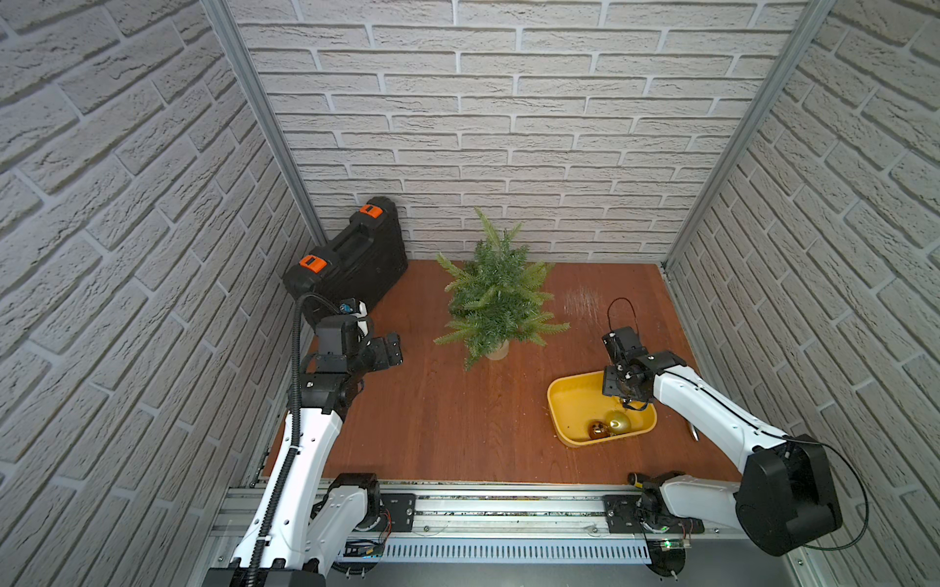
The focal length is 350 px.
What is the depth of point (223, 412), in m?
0.760
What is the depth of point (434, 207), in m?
1.111
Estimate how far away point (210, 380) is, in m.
0.717
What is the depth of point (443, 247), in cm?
123.1
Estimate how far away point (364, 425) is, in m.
0.883
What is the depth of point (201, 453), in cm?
70.2
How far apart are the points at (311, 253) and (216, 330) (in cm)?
25.4
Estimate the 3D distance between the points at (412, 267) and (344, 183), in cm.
33.6
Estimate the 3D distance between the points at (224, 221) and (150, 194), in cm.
17.3
